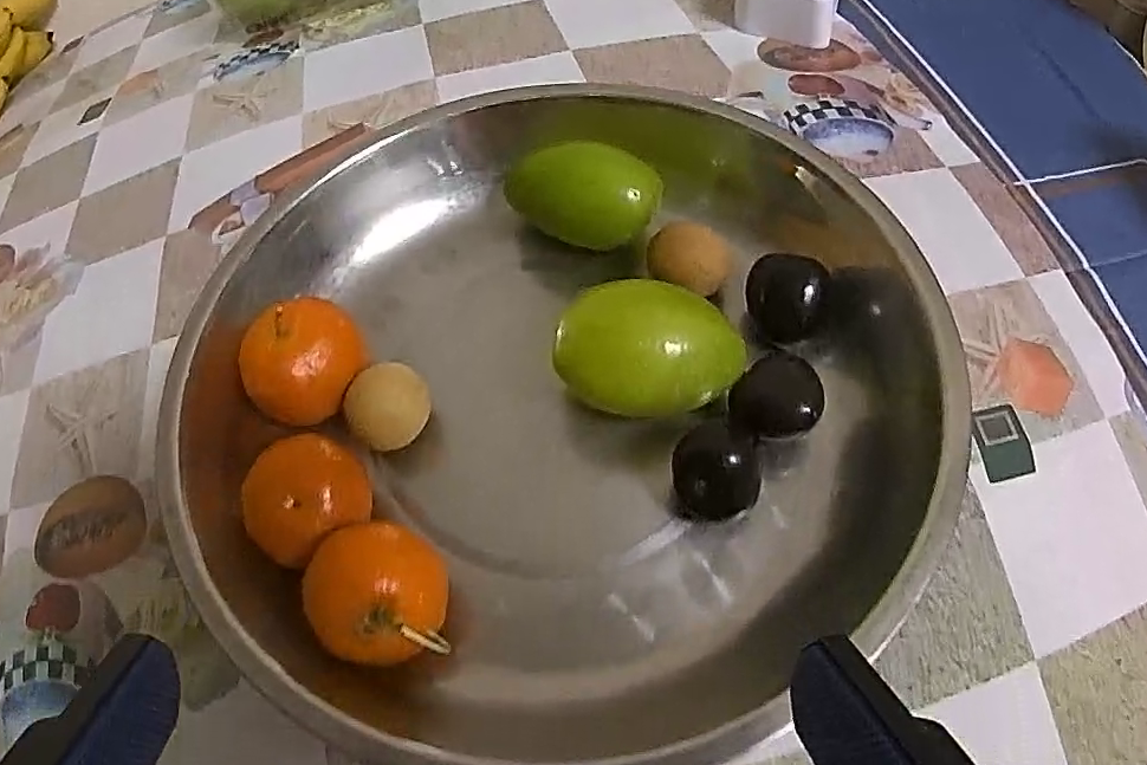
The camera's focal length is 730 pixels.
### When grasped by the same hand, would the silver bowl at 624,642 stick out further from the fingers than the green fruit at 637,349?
yes

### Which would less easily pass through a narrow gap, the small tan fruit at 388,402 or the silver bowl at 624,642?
the silver bowl

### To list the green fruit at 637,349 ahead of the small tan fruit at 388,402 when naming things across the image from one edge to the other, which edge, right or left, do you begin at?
right

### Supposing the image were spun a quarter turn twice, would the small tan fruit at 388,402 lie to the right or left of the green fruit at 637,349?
right

